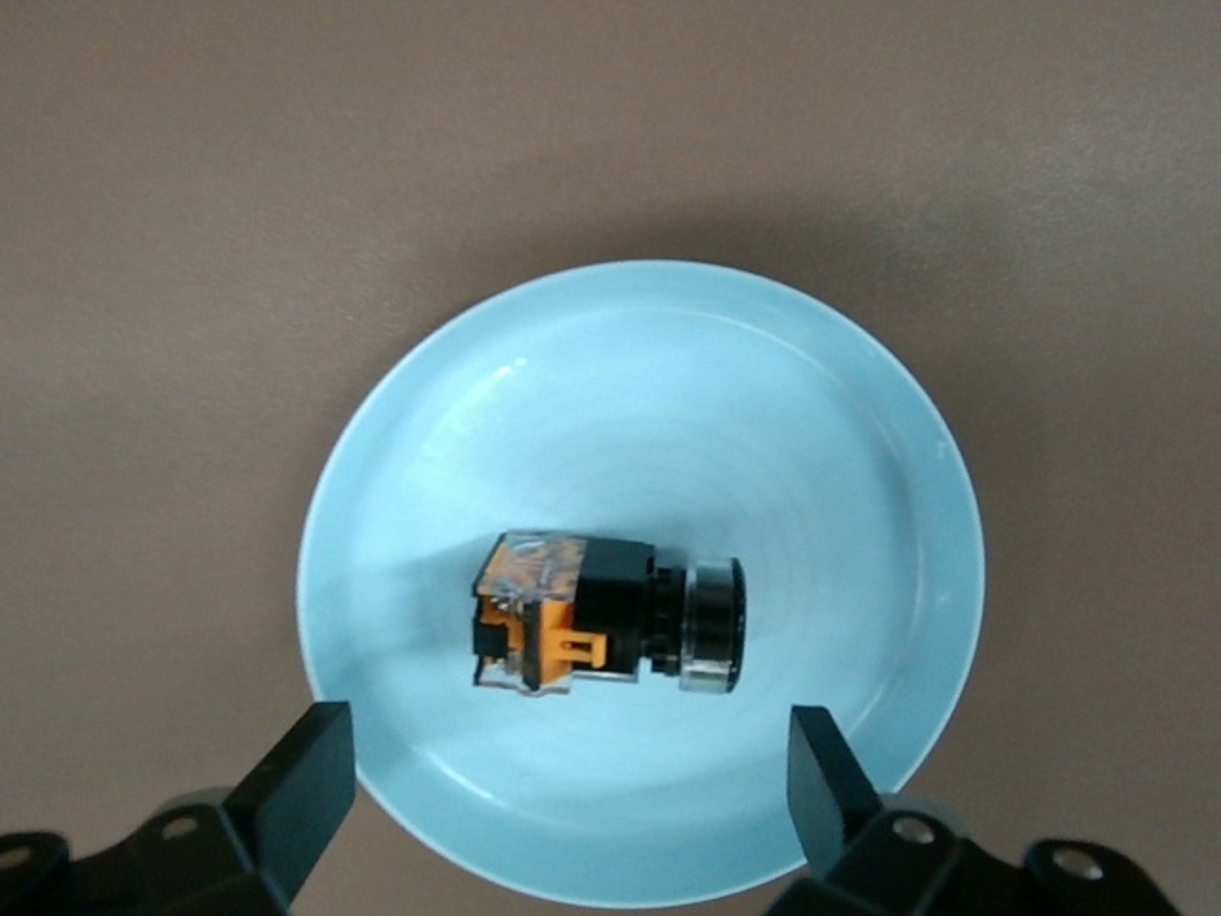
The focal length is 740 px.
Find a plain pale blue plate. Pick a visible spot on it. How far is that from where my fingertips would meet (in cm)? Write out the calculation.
Where the fingertips would meet: pixel (570, 745), depth ≈ 16.4 cm
Plain pale blue plate: pixel (697, 409), depth ≈ 20.1 cm
Forward = object depth - fingertip depth = 20.1 - 16.4 = 3.7 cm
Right of the fingertips ≈ 3.2 cm
Down from the fingertips ≈ -7.8 cm
Distance = sqrt(forward^2 + right^2 + down^2) = sqrt(3.7^2 + 3.2^2 + (-7.8)^2) = 9.2 cm
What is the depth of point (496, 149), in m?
0.191
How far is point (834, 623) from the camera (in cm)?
21.8
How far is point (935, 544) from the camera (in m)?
0.207
